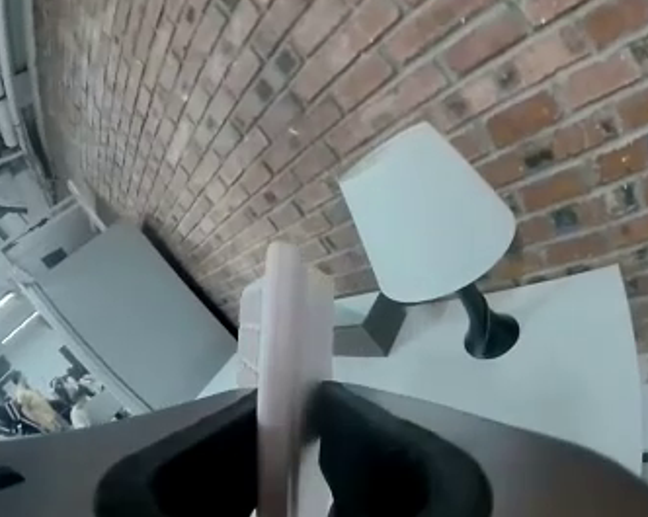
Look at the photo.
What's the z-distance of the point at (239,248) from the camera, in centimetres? Roughly 95.0 centimetres
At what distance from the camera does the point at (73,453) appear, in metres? Roughly 0.045 metres
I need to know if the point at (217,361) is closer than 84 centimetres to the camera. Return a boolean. False
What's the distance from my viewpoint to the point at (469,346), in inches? Roughly 18.8 inches
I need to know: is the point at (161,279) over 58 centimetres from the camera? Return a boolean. True
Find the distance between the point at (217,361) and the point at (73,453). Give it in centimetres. Roughly 134.9 centimetres
